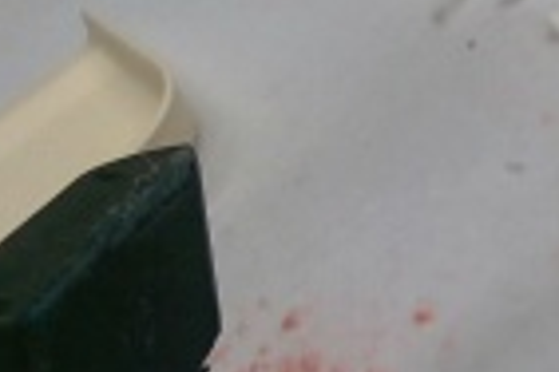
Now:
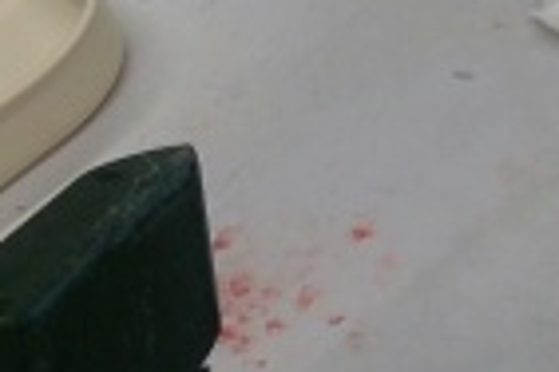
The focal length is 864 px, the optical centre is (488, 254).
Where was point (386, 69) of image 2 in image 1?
[442, 159]
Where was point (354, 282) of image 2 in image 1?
[417, 364]
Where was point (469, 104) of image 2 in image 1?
[522, 195]
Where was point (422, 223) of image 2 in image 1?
[479, 309]
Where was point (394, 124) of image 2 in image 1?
[451, 213]
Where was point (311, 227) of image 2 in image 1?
[375, 310]
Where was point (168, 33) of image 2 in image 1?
[235, 119]
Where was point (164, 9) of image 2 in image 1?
[231, 96]
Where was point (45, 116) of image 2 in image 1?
hidden
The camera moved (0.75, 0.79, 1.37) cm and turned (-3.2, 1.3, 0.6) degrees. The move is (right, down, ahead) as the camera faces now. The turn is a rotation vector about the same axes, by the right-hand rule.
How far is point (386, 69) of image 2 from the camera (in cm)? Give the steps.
Match in image 1: (442, 159)
Lens distortion: small
Without the rotation = (442, 159) rotated by (3.2, -1.3, -0.6) degrees = (421, 110)
Disparity in y = 110 - 69 = 41 px
Pixels from centre = 110 - 254 = -144 px
Depth = (focal length * move down - pixels from centre * move ahead) / disparity = (864 * 0.79 - (-144) * 1.37) / 41 = (682.56 - (-197.28)) / 41 = 879.84 / 41 = 21.5 cm
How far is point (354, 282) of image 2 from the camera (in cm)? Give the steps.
Match in image 1: (417, 364)
Lens distortion: small
Without the rotation = (417, 364) rotated by (3.2, -1.3, -0.6) degrees = (399, 316)
Disparity in x = 399 - 354 = 45 px
Pixels from centre = 399 - 488 = -89 px
Depth = (focal length * move right - pixels from centre * move ahead) / disparity = (864 * 0.75 - (-89) * 1.37) / 45 = (648 - (-121.93)) / 45 = 769.93 / 45 = 17.1 cm
